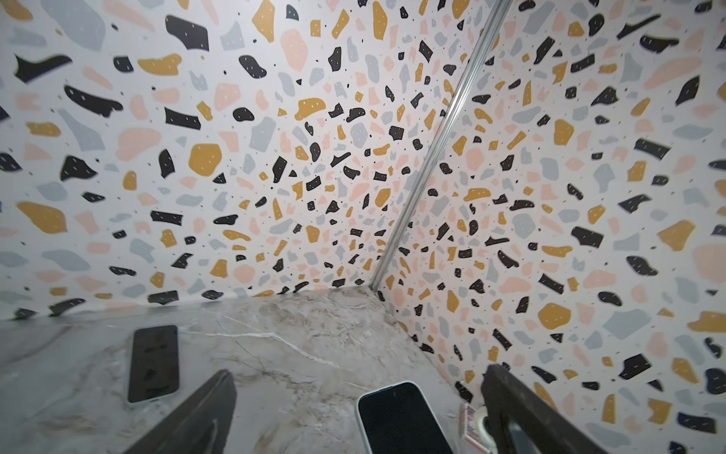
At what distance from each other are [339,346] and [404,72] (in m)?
0.686

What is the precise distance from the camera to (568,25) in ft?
2.012

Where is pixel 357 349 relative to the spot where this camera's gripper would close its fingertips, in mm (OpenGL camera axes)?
(-2, -227, -595)

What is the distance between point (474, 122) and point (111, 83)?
2.700 feet

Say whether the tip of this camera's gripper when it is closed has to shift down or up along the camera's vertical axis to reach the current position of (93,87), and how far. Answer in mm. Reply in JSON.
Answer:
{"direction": "up", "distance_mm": 263}

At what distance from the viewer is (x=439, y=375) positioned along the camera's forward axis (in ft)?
2.391

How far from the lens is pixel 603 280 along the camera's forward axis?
558 millimetres

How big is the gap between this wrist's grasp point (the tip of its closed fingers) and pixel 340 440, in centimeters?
49.6

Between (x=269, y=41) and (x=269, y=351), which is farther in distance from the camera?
(x=269, y=351)

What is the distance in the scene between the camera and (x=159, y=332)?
50.8 cm

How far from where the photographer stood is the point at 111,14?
0.357 meters

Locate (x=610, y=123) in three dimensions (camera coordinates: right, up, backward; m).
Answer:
(0.559, 0.240, -0.565)

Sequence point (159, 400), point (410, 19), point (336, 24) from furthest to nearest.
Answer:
1. point (410, 19)
2. point (336, 24)
3. point (159, 400)

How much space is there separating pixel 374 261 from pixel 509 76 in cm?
66.7

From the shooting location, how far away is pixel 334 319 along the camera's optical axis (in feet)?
2.454

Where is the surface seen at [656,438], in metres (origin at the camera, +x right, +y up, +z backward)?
(0.572, -0.354, -0.486)

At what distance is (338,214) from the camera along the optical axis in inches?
29.98

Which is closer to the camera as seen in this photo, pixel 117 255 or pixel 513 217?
pixel 117 255

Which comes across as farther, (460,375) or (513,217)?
(460,375)

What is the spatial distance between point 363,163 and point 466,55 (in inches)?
16.50

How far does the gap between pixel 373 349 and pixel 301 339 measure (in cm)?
20.3

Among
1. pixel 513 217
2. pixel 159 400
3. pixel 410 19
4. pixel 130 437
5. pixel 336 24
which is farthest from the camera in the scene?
pixel 513 217

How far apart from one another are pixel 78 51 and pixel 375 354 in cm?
77.2

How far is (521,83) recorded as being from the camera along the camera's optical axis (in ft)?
2.234

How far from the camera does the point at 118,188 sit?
449mm

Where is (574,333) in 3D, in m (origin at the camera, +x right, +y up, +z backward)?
(0.497, -0.200, -0.583)

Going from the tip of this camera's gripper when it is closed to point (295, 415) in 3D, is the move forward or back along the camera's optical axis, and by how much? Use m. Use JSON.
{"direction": "forward", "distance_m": 0.395}
